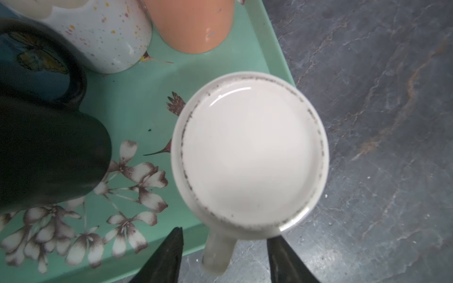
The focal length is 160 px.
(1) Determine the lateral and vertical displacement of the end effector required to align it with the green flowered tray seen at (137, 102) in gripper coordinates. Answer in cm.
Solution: left by 9.1, up by 4.9
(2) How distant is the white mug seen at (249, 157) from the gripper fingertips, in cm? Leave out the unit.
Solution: 4.8
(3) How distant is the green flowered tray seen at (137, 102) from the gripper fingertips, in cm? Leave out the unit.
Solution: 14.6
